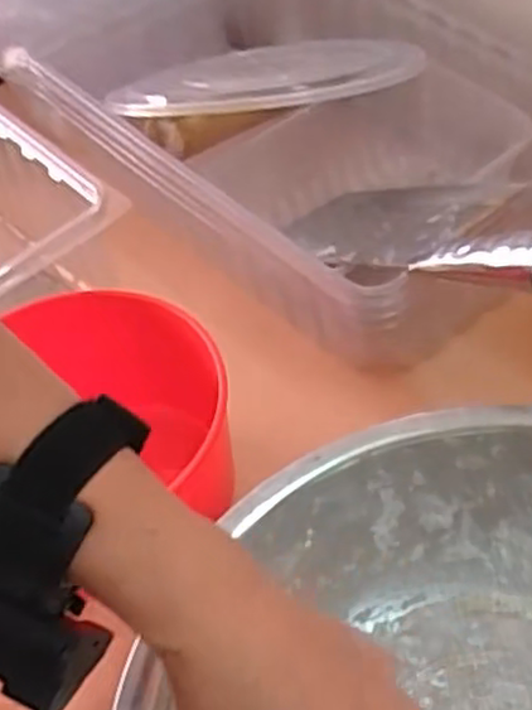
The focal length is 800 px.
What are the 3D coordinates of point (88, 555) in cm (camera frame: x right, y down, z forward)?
(-5.8, 6.8, 27.1)

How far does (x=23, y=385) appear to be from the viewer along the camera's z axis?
0.929 ft

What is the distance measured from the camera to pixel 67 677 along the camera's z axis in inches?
11.21

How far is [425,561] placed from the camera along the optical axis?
0.461 metres

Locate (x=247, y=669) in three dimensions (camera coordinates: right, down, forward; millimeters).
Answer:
(-7, 108, 265)

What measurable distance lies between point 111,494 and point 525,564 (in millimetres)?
277

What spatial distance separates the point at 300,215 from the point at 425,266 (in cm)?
24.5

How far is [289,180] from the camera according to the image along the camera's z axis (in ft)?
2.326

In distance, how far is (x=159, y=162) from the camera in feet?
1.972

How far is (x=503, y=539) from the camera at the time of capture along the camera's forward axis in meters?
0.452

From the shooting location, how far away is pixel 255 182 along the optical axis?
0.701 meters

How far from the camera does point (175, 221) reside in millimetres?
695

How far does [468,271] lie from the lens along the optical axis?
0.438 m

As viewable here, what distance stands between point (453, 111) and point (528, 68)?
72mm

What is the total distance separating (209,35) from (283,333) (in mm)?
324

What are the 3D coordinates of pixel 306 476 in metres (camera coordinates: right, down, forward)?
(0.021, 0.064, 0.417)
